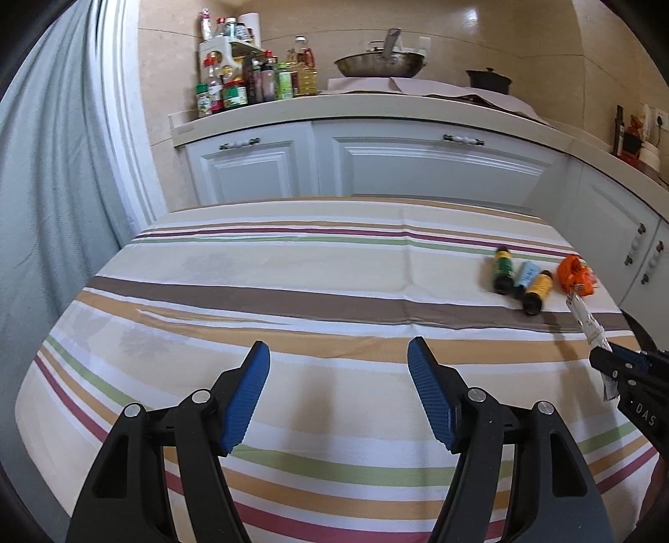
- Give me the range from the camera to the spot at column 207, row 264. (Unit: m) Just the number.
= 0.280
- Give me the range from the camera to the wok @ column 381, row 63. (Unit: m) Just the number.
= 0.568
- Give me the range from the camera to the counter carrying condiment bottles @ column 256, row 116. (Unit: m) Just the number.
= 0.539
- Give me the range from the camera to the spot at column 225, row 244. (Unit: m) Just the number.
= 0.315
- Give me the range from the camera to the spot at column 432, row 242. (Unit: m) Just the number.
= 0.293
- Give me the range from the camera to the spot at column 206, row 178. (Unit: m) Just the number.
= 0.654
